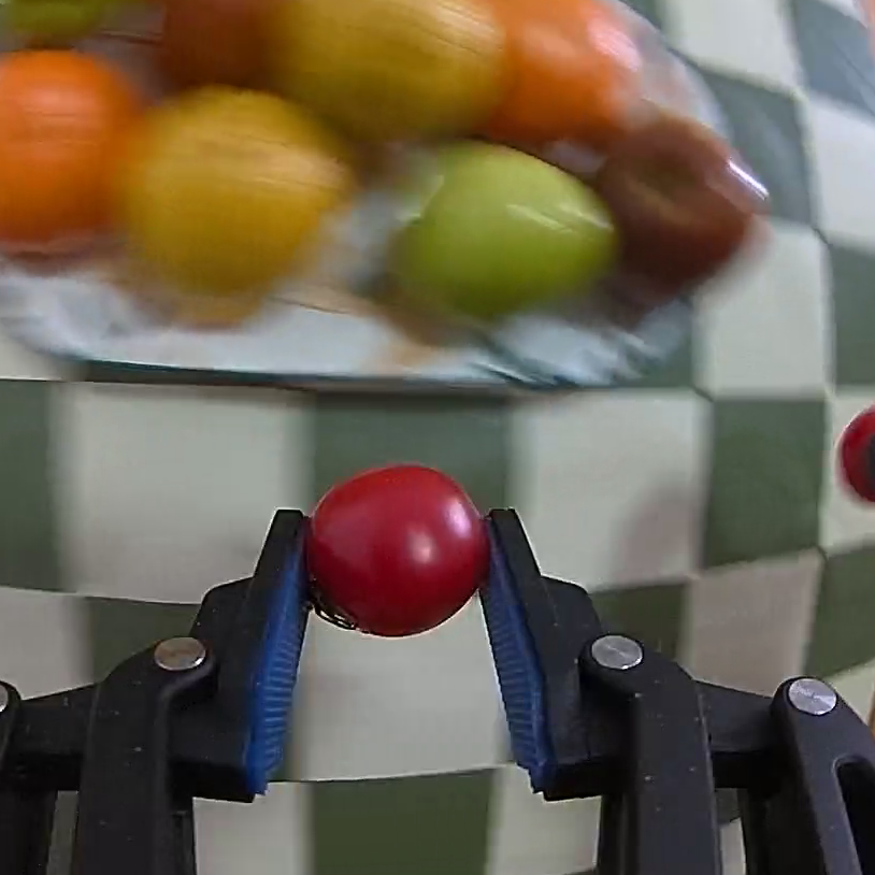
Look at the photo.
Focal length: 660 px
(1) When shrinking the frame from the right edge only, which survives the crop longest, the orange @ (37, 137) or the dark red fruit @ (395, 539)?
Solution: the orange
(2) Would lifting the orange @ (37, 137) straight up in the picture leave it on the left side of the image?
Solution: yes
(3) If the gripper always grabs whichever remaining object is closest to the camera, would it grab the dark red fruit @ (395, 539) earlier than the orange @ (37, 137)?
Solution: yes
